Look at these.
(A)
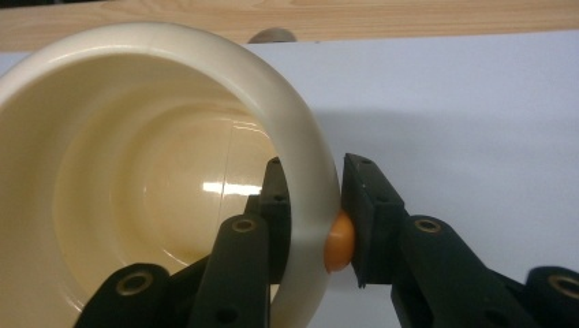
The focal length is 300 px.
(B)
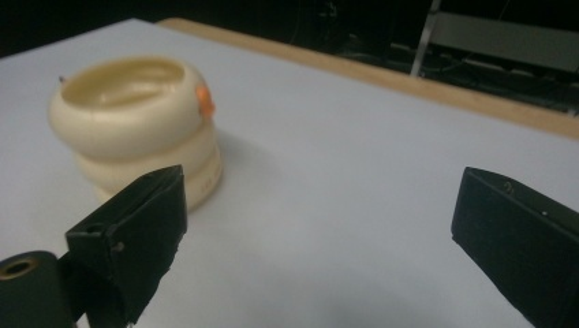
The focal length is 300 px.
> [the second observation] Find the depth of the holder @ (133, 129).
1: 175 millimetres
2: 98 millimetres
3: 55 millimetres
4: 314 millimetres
1
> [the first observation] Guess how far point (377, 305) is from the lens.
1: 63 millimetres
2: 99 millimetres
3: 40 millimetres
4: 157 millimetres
4
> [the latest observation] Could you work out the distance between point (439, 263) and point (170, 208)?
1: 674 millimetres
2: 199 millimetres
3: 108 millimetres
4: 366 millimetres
2
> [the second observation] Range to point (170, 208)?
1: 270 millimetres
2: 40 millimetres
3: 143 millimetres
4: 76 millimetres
4
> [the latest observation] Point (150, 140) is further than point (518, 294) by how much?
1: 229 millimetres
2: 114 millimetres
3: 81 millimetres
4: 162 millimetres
2
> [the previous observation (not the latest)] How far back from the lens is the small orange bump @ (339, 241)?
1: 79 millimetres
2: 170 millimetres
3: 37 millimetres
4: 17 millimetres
1
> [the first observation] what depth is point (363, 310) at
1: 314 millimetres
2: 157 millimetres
2
